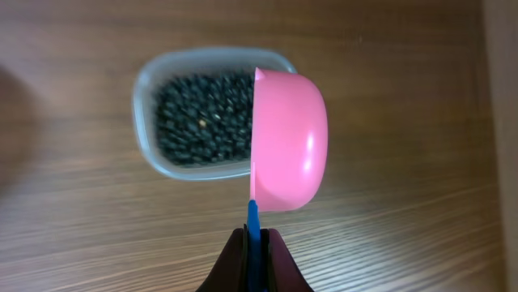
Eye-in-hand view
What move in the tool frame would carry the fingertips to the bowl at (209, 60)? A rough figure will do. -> 5 cm left / 4 cm up / 19 cm forward.
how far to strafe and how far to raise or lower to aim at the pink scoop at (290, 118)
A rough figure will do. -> 1 cm right / 3 cm up.
